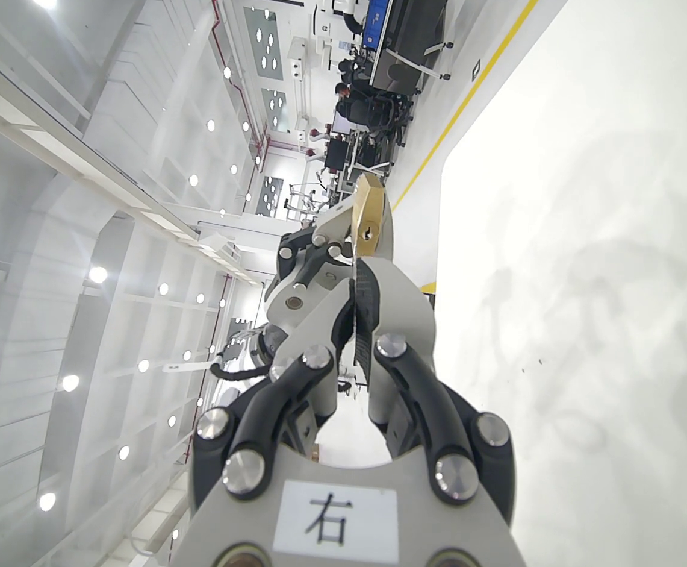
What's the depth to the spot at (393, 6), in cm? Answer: 221.8 centimetres
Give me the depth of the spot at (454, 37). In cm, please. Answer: 253.2 centimetres
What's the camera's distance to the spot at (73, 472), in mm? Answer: 3705 millimetres
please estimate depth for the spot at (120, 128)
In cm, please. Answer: 389.8 centimetres
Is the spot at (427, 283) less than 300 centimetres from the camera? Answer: yes
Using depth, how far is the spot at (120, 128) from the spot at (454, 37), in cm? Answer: 451.3 centimetres
